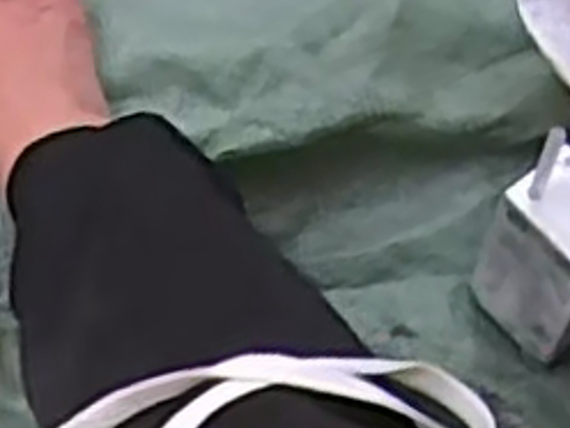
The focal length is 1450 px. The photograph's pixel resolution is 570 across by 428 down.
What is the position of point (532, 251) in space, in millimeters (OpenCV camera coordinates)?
(109, 17, 643)

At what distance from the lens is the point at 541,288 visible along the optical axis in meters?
0.670

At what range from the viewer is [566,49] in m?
0.688

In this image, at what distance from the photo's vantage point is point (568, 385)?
2.403 ft

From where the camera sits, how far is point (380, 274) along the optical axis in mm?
746

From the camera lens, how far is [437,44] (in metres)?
0.739

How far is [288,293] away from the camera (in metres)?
0.529

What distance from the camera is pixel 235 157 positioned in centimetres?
70.9

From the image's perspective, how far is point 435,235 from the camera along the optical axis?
771mm

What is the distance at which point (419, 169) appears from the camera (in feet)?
2.422
